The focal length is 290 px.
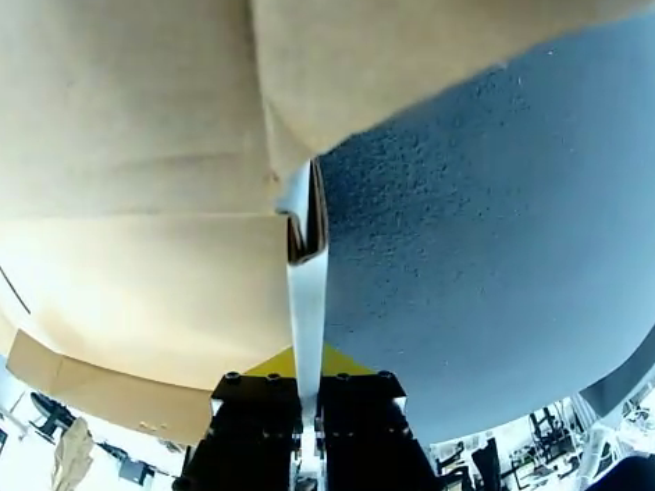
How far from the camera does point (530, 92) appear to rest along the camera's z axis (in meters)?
0.075

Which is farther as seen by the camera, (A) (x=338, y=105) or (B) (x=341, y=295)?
(B) (x=341, y=295)

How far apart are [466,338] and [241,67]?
0.503 ft

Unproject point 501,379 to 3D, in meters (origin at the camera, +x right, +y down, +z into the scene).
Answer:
(0.125, 0.094, 0.166)

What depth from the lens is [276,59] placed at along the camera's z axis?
0.065 meters

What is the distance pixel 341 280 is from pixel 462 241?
0.164ft

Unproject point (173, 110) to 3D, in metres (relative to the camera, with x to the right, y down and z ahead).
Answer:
(-0.043, -0.038, 0.068)

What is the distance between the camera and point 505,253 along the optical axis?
110mm

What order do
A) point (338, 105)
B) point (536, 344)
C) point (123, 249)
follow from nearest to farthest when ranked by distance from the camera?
1. point (338, 105)
2. point (123, 249)
3. point (536, 344)

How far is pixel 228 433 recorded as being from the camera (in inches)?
2.33

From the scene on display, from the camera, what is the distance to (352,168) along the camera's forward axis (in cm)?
9.0

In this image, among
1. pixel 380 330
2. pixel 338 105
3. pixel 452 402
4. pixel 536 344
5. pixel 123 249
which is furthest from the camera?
pixel 452 402

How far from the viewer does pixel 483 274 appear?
115 mm

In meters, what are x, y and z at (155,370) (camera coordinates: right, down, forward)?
(-0.096, 0.071, 0.133)

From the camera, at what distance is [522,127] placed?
82mm

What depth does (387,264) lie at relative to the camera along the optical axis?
0.110 meters

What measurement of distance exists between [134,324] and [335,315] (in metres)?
0.097

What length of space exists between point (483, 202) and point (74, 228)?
165 mm

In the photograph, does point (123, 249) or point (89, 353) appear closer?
point (123, 249)

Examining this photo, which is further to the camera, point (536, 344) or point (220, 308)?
point (536, 344)

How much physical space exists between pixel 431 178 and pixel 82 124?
0.120m

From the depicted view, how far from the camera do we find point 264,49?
63 mm
